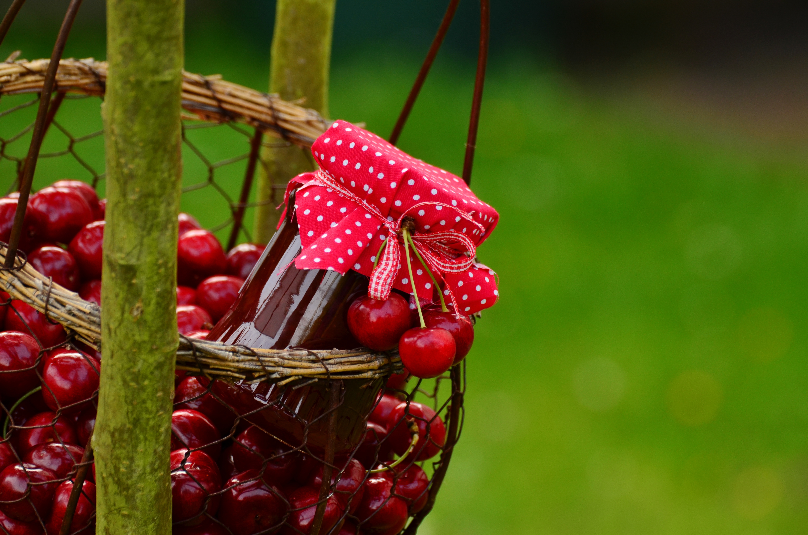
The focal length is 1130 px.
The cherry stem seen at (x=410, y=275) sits 44 centimeters from the camera.
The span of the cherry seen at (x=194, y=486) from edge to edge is 2 centimeters.
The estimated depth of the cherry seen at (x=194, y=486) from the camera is 46 centimeters.
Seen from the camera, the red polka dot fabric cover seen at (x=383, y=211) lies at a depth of 46 centimeters.
